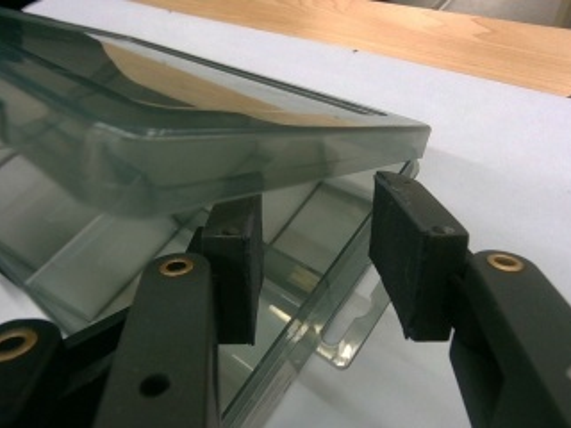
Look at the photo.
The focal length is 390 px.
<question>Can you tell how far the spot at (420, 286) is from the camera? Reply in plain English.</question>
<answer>I'd say 78 mm.</answer>
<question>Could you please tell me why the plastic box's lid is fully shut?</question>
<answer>It isn't shut; the lid is open.</answer>
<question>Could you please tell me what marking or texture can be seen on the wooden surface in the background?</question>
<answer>A wood grain pattern.</answer>
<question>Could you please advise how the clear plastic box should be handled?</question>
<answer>Please grip it gently, as its hinged lid is open and could swing.</answer>
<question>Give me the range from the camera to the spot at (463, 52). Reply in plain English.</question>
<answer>Roughly 278 mm.</answer>
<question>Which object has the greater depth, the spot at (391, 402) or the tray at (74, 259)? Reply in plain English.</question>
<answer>The more distant is the tray at (74, 259).</answer>
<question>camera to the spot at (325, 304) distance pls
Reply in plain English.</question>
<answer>I'd estimate 126 mm.</answer>
